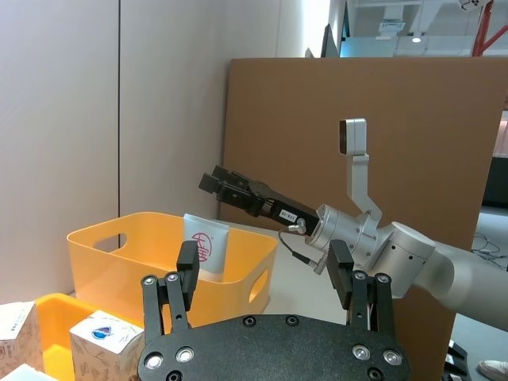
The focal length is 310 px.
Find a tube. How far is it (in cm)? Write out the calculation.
Position in the image: (207, 248)
Endpoints: (201, 270), (207, 219)
Span in the image = sqrt((207 - 201)^2 + (270 - 219)^2) = 51 px
Actual span: about 6.8 cm
Distance from the camera = focal length * actual span / span in the image = 310 * 6.8 / 51 = 41.3 cm
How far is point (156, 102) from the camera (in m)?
0.676
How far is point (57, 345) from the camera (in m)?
0.401
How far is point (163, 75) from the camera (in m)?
0.686
